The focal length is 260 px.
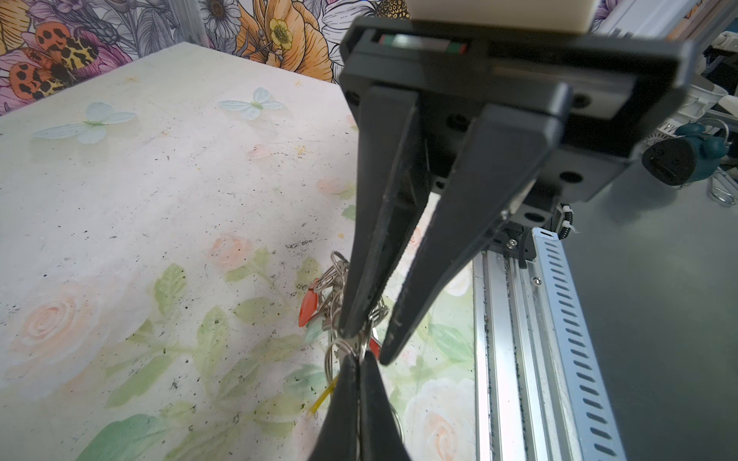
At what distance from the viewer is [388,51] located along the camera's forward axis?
0.287 ft

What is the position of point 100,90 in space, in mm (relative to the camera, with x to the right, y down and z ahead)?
(-460, -219, 459)

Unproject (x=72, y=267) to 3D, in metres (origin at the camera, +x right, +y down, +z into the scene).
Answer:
(-0.289, 0.044, 0.261)

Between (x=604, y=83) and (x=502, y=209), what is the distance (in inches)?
1.53

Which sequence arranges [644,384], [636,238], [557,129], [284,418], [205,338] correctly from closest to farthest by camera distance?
[557,129]
[284,418]
[205,338]
[644,384]
[636,238]

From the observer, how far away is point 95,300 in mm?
245

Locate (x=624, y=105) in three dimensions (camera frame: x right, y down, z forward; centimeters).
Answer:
(7.2, -2.9, 7.0)

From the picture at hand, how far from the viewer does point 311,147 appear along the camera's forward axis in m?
0.437

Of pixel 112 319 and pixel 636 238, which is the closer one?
pixel 112 319

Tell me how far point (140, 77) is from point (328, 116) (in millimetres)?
373

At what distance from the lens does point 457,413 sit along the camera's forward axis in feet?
0.750

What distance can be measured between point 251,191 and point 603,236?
52.8cm

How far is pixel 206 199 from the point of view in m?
0.338

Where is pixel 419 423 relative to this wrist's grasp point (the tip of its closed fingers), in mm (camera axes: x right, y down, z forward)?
(52, 109, 126)

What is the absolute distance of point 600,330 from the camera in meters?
0.298

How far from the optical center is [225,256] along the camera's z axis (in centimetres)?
29.1

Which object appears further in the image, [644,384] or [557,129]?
[644,384]

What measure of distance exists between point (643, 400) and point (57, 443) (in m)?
0.501

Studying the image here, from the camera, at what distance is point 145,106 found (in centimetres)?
44.7

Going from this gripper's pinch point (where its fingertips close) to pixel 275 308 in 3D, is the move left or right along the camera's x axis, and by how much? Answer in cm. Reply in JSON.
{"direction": "left", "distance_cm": 8.4}

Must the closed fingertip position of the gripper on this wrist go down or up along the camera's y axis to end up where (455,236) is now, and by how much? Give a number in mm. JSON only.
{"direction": "up", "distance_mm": 47}

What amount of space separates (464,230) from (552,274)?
354mm

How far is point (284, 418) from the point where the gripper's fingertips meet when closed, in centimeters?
16.2

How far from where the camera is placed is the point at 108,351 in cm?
22.1

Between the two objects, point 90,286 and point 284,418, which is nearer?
point 284,418

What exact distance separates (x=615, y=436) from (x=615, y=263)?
0.731 ft

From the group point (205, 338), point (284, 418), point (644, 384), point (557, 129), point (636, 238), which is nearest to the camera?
point (557, 129)
